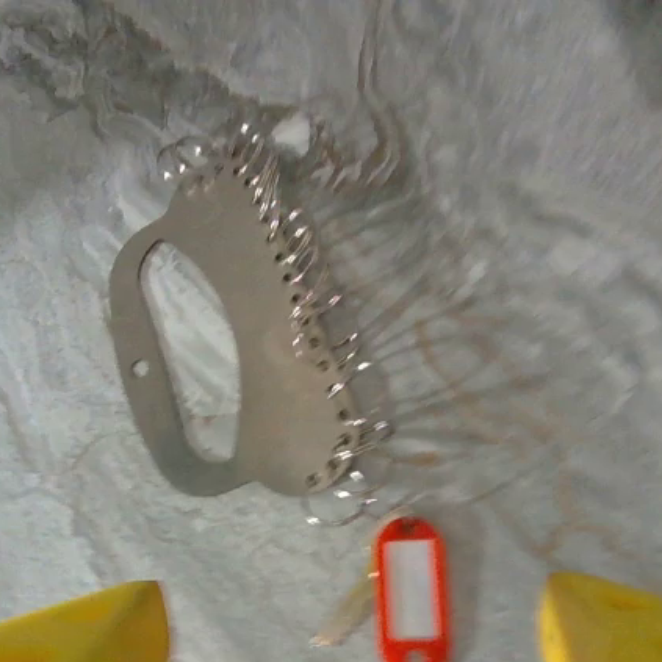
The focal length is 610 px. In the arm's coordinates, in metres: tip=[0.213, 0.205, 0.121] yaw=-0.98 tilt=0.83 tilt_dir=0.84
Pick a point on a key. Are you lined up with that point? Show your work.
Key: at (352, 608)
Going straight down, the gripper lands at: (442, 604)
Offset right in the picture ≈ -0.029 m
Offset up in the picture ≈ -0.001 m
Picture right, in the arm's axes = (cos(yaw), sin(yaw)) = (cos(-0.98), sin(-0.98)) = (0.557, -0.830)
Picture up, in the arm's axes = (-sin(yaw), cos(yaw)) = (0.830, 0.557)
Move = offset right × picture right + offset up × picture up = -0.029 × (0.557, -0.830) + (-0.001) × (0.830, 0.557) = (-0.017, 0.024) m
Target = tip + move = (0.213, 0.205) + (-0.017, 0.024) = (0.196, 0.229) m
Distance to move = √((-0.017)² + 0.024²) = 0.029 m
Lined up (within 0.02 m)? 0.029 ≥ 0.02, so no
